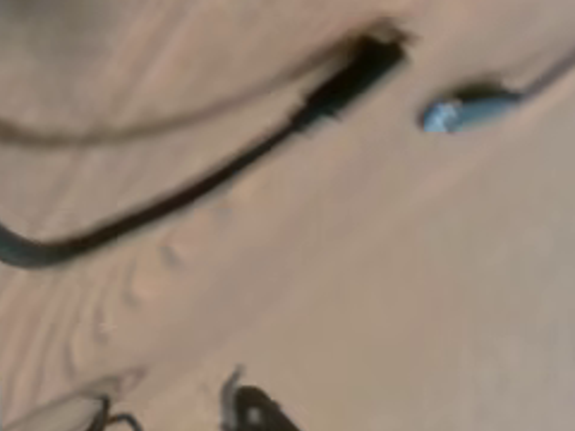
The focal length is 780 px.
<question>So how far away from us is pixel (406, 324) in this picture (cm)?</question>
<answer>53.1 cm.</answer>
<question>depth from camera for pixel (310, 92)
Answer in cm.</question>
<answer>18.5 cm.</answer>
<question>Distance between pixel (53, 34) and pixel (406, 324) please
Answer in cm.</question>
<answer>44.7 cm.</answer>
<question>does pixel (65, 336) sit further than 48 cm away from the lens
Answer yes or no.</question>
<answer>No.</answer>
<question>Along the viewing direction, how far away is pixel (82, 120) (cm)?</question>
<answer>13.6 cm.</answer>
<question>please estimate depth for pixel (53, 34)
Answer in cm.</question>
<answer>10.7 cm.</answer>
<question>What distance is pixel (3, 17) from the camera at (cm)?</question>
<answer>9.6 cm.</answer>
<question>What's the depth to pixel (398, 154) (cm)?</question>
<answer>33.0 cm.</answer>
